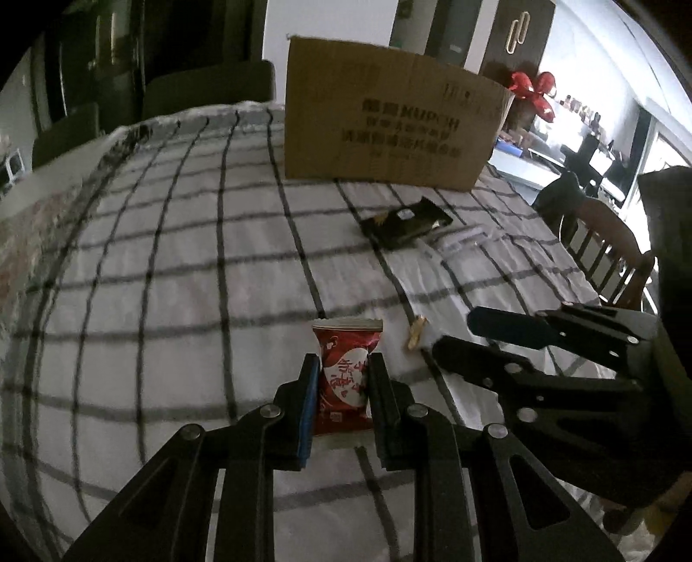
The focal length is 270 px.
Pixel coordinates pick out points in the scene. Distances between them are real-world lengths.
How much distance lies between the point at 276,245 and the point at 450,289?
13.6 cm

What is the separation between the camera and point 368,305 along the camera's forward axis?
172 mm

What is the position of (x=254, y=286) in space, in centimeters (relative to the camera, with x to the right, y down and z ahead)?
(-5.9, -0.5, 16.8)

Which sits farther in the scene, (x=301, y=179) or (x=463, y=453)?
(x=301, y=179)

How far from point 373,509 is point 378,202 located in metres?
0.248

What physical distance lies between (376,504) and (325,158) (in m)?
0.277

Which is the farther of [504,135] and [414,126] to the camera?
[504,135]

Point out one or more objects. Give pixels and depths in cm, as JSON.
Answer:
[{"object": "red packet", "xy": [346, 376], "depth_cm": 10.7}]

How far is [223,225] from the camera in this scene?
0.201 metres

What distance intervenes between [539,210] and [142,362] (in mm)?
605

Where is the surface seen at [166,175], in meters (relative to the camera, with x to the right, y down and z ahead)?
(-0.212, -0.142, 0.245)

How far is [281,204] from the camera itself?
226 millimetres

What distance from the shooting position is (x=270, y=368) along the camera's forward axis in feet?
0.452

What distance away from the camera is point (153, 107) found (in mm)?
418

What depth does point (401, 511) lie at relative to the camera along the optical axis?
9.9 centimetres

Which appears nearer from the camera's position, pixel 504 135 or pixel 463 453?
pixel 463 453

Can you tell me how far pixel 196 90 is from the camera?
1.432 feet

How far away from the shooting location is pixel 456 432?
0.225 ft
